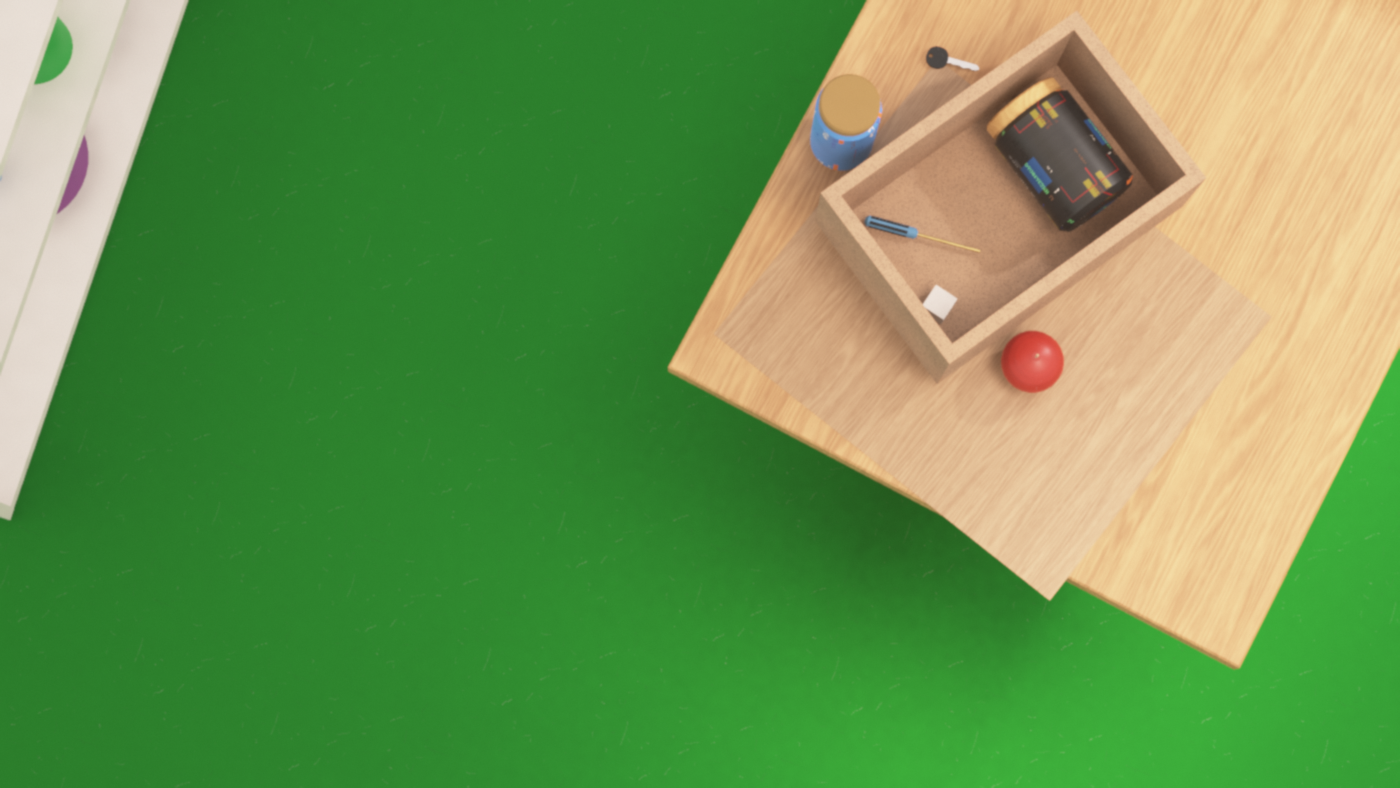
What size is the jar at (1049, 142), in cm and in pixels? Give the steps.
True span ≈ 13.4 cm
Edge pixels: (1015, 98), (1101, 209)
Span in the image = √((1101 − 1015)² + (209 − 98)²) = 140 px
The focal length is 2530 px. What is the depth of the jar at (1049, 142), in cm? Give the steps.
Distance from the camera = focal length × true span ÷ span in the image = 2530 × 13.4 ÷ 140 = 242.2 cm
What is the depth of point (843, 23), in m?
3.331
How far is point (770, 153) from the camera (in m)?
3.304
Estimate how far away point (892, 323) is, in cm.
246.2
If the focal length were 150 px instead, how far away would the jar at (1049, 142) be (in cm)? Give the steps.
Distance from the camera = focal length × true span ÷ span in the image = 150 × 13.4 ÷ 140 = 14.4 cm
